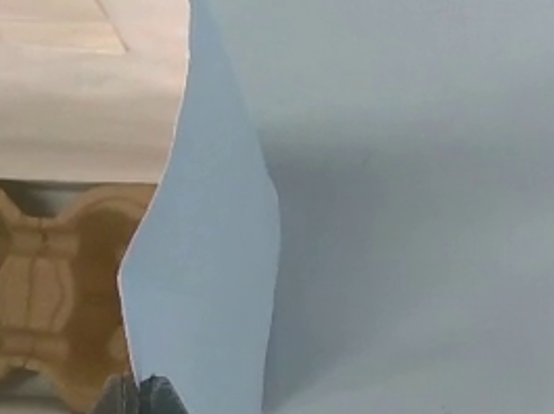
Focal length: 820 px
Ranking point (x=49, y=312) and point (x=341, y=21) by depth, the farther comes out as point (x=341, y=21).
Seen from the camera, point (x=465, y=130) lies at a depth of 40.7 centimetres.
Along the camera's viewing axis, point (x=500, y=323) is 39.8 centimetres out.
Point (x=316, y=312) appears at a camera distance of 40.3 centimetres.
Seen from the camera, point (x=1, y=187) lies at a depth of 36.6 centimetres.
